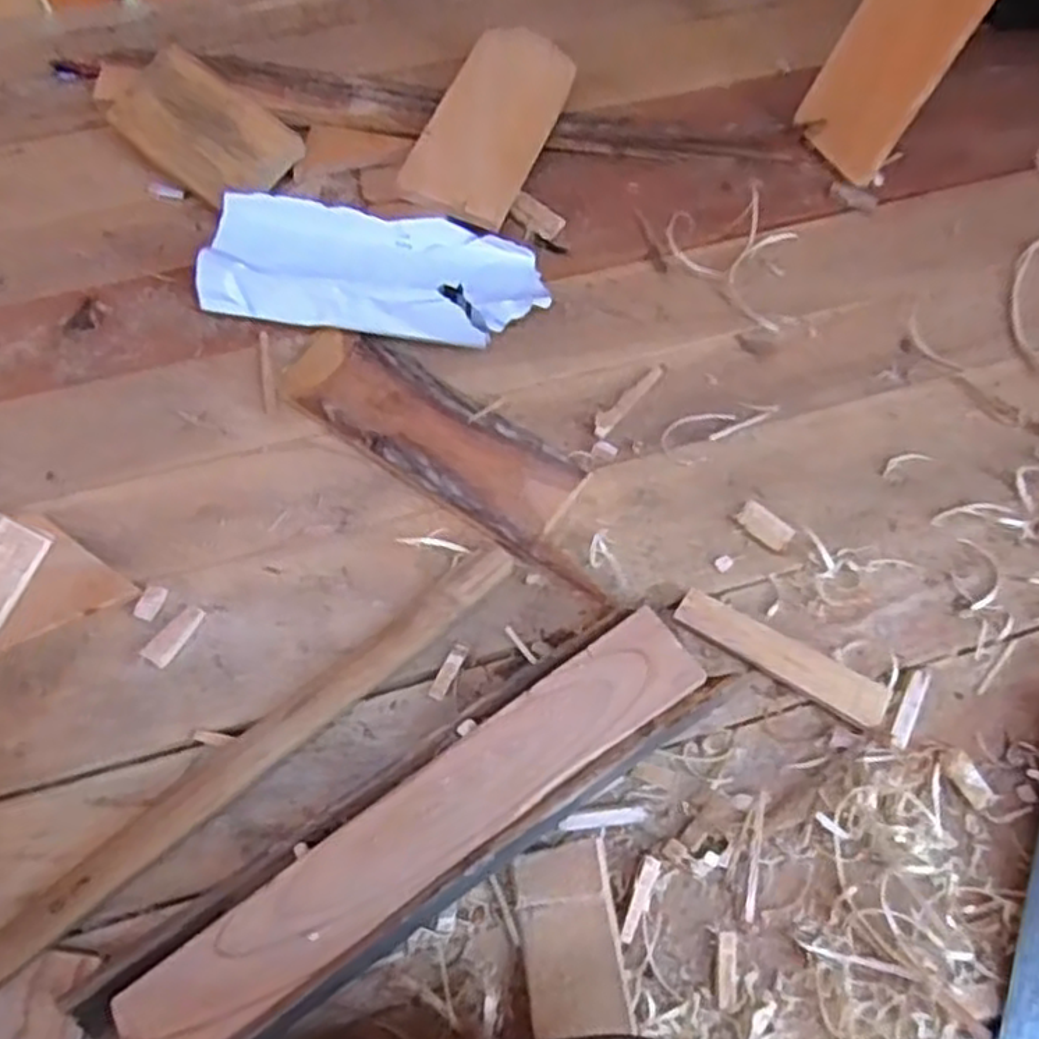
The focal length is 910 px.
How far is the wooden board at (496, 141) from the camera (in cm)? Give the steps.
Edges: (539, 35), (443, 211)
Real size: about 17.5 cm
Apparent size = sqrt((539 - 443)^2 + (211 - 35)^2) = 200 px
Distance = focal length * real size / apparent size = 910 * 17.5 / 200 = 79.6 cm
